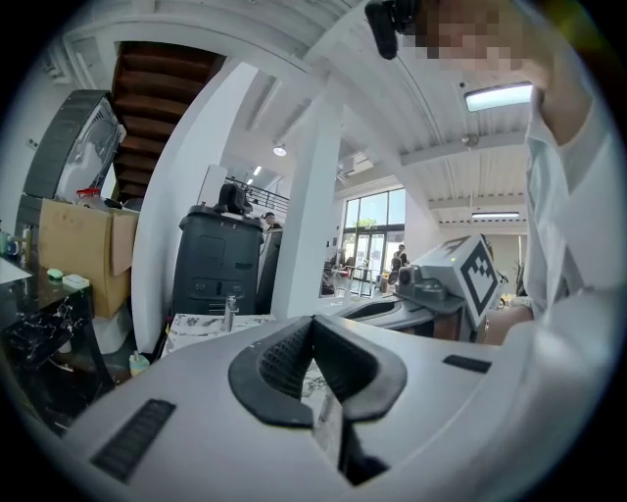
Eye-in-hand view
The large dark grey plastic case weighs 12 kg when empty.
### How far off is the point at (282, 170) from whoever took this picture? Roughly is fine.
about 5.9 metres

### Less than 10 metres from the camera: is that where the point at (354, 246) is? Answer yes or no.
yes

### How far back from the lens is the spot at (201, 325)? Roughly is fine.
about 0.5 metres

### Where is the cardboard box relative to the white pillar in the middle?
The cardboard box is to the left of the white pillar.

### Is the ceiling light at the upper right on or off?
On

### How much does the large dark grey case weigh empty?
The large dark grey case weighs 12 kg when empty.

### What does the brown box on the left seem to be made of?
Cardboard

### The point at (431, 181) or the point at (354, 113), which one's closer?
the point at (354, 113)

